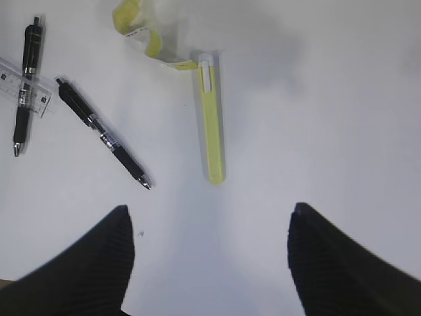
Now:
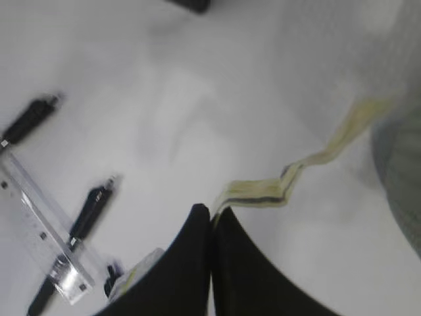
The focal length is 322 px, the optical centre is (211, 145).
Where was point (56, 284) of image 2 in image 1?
[29, 109]
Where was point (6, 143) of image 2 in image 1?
out of view
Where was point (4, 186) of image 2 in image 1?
out of view
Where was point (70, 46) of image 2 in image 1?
out of view
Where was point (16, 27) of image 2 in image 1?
out of view
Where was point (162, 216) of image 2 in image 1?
[81, 28]
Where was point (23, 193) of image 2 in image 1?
out of view
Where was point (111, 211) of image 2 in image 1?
[45, 41]
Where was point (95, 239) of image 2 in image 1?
[42, 68]
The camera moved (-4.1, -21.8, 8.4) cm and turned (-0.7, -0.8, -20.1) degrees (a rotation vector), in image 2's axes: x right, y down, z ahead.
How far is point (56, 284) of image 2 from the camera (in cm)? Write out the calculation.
Same point in image 1: (29, 109)
Lens distortion: small
With the camera's turn undone = (29, 109) rotated by (0.7, 0.8, 20.1) degrees = (58, 46)
Disparity in y = 46 - 284 = -238 px
Pixels from centre = 46 - 145 = -99 px
Depth = (focal length · move down - pixels from centre · move ahead) / disparity = (322 · (-21.8) - (-99) · 8.4) / (-238) = (-7019.6 - (-831.6)) / (-238) = -6188 / (-238) = 26.0 cm
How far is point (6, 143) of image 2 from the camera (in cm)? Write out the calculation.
Same point in image 1: out of view, so can't triangulate
Depth by eye ≈ 26.3 cm
